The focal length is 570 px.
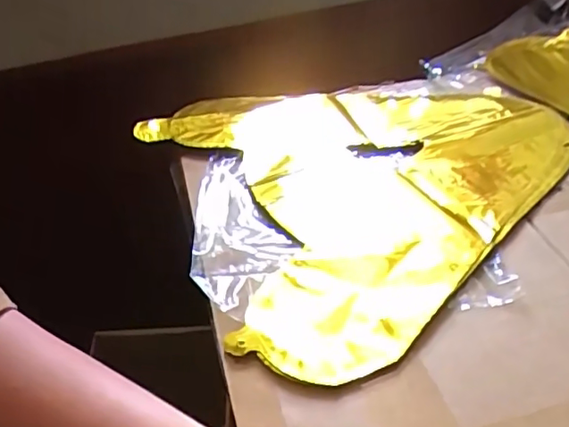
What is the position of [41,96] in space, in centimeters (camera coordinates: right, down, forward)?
(-39.0, -18.8, 90.0)

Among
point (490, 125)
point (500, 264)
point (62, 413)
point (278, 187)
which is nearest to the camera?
point (62, 413)

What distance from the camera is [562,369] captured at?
353mm

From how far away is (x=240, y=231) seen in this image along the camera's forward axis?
479mm

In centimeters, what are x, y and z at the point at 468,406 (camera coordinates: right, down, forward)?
(10.5, 11.1, 33.7)

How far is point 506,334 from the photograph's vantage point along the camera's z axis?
14.76 inches

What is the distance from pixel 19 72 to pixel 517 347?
2.865ft

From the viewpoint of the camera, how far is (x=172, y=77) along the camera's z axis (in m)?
0.96

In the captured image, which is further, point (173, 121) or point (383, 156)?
point (173, 121)

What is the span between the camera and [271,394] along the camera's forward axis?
1.162ft

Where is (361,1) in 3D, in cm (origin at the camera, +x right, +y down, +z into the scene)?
(14.5, -40.3, 110.3)

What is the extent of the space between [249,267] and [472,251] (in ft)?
0.54

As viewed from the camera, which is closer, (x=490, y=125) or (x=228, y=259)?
(x=228, y=259)

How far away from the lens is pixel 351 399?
34.7 centimetres

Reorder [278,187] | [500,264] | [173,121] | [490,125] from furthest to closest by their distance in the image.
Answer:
[173,121], [490,125], [278,187], [500,264]

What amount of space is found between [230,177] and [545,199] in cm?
27.3

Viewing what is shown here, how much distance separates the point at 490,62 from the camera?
2.306 feet

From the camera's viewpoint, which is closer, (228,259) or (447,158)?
(228,259)

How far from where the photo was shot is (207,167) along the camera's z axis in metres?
0.58

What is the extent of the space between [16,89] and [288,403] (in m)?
0.80

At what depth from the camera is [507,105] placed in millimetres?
602

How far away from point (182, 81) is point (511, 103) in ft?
1.86

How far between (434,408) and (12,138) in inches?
32.39
